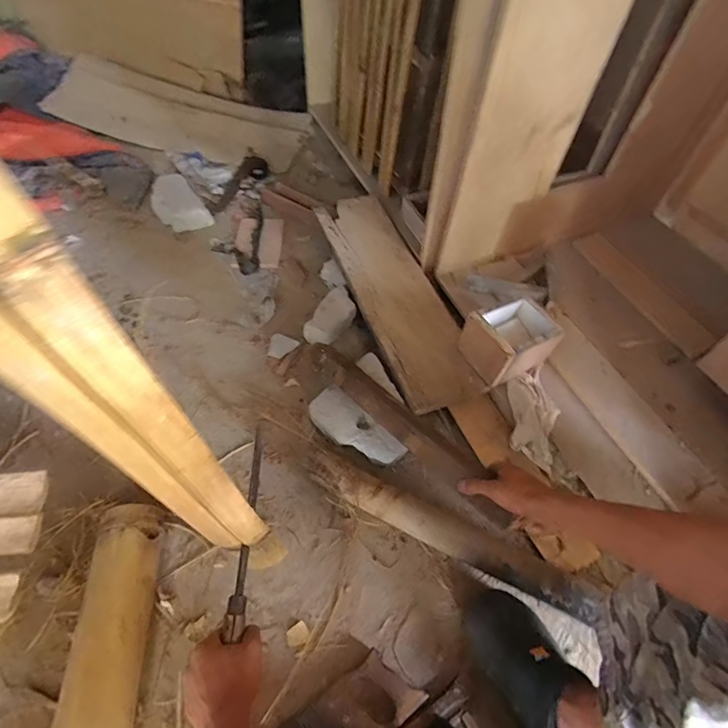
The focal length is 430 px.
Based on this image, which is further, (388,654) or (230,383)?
(230,383)

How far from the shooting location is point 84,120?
1.432m

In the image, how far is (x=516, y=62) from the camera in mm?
735

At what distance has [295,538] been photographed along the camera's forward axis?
2.541 ft

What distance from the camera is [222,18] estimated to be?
1.595 m

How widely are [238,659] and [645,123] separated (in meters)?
1.323

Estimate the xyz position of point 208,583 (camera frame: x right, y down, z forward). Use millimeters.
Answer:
(-262, 370, 724)

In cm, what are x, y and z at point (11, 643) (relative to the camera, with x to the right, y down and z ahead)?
(-54.9, 43.6, 67.0)

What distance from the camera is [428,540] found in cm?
74.2

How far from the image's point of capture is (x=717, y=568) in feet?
1.224

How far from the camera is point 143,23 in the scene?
1732 millimetres

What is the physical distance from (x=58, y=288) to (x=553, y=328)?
84.7 centimetres

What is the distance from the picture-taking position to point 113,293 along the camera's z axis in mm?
1081

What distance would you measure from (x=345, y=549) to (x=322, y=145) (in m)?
1.320

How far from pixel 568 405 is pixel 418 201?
1.927 ft

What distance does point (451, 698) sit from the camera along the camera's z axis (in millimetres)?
626

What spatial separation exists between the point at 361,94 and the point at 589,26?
62.4 cm

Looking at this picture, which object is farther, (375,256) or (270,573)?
(375,256)

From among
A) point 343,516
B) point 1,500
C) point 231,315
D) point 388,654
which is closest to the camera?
point 1,500

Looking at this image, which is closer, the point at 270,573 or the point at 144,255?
the point at 270,573

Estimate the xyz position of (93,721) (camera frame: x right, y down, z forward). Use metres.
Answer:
(-0.350, 0.462, 0.555)

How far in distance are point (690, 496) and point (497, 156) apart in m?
0.745

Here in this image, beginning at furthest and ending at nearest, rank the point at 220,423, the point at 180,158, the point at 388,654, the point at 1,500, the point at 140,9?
the point at 140,9
the point at 180,158
the point at 220,423
the point at 388,654
the point at 1,500
